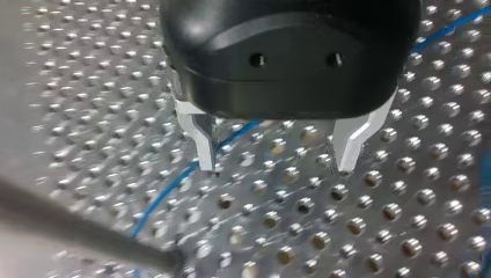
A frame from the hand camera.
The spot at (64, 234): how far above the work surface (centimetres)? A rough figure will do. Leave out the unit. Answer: 10
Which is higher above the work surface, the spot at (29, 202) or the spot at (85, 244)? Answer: spot at (29, 202)
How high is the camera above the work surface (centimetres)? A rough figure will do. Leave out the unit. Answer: 19
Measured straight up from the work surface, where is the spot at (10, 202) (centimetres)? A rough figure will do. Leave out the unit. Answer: 12
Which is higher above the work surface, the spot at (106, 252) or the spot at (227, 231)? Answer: spot at (106, 252)
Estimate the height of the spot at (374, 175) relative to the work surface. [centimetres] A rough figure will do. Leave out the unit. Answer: 0
